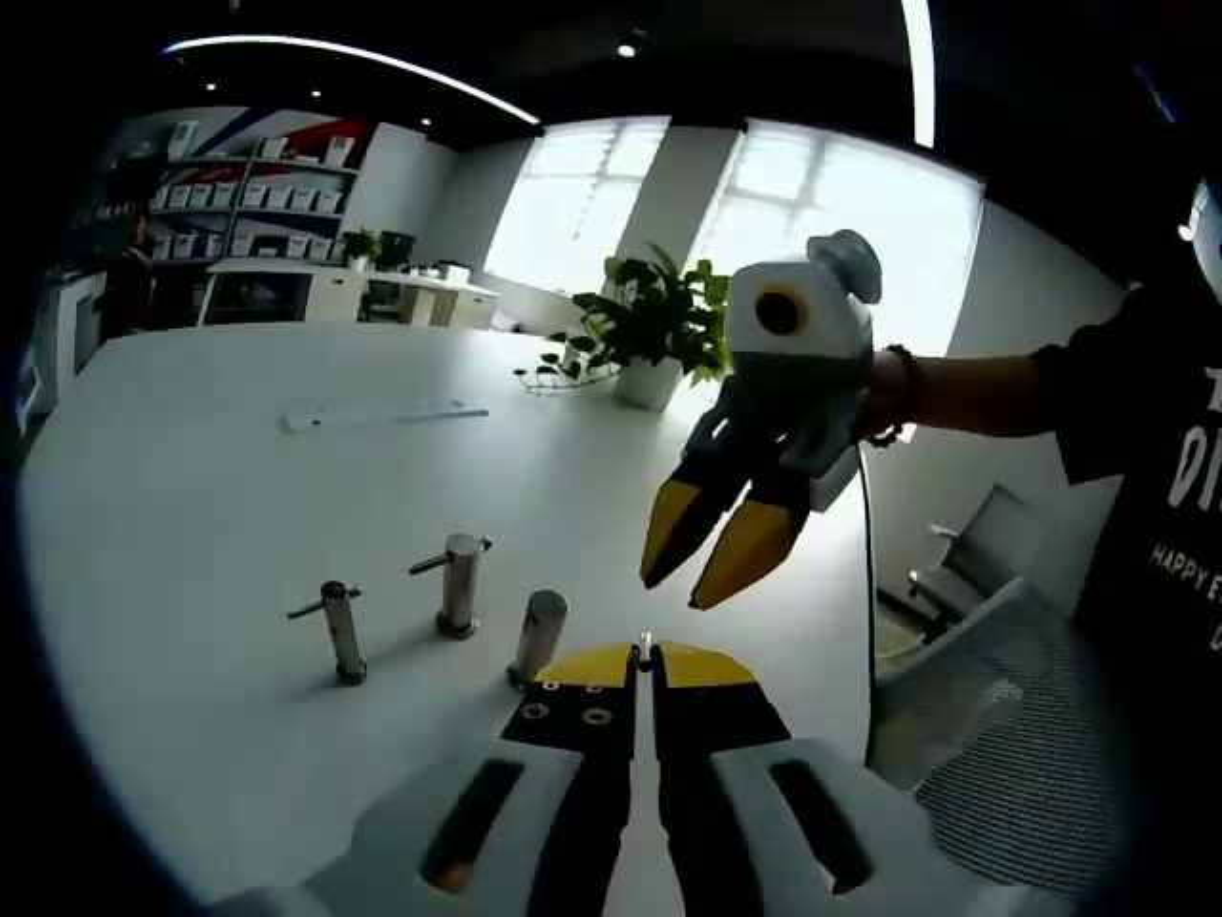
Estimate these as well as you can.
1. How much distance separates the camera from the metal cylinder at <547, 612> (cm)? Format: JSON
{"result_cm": 17.6}
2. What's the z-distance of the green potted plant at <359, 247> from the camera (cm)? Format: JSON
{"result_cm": 221.4}
